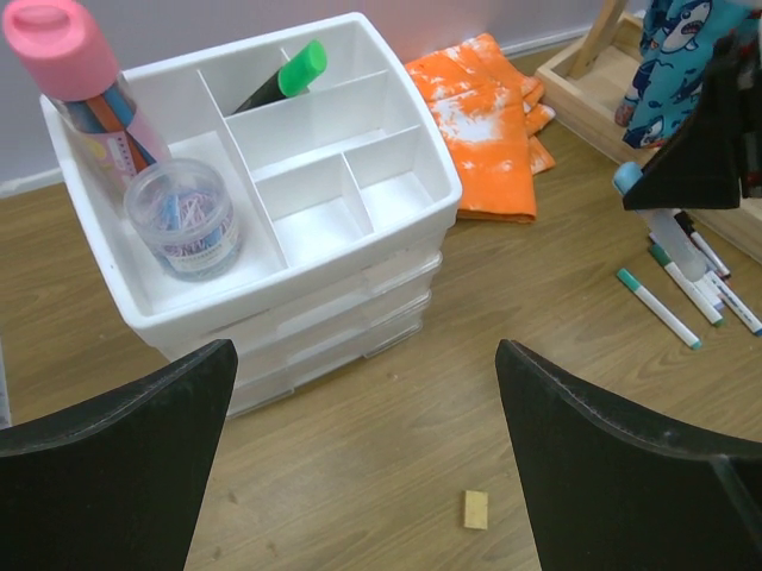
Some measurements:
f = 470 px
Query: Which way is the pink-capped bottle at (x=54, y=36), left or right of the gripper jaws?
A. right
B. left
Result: B
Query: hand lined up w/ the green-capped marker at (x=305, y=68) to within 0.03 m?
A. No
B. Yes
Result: A
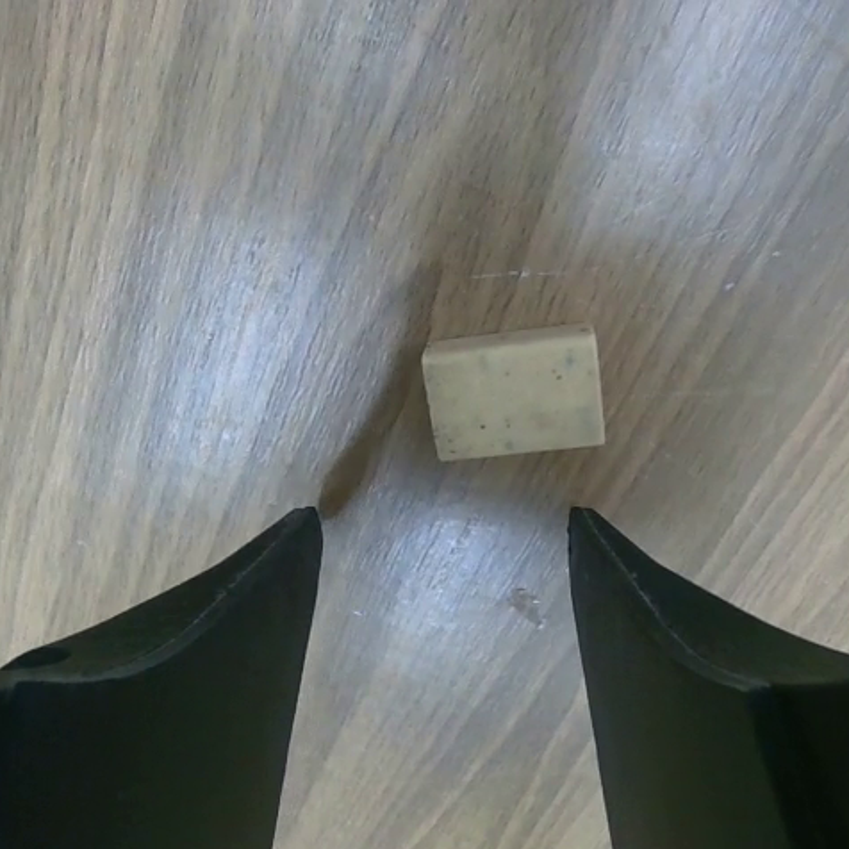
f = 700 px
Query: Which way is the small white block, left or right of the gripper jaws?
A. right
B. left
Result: A
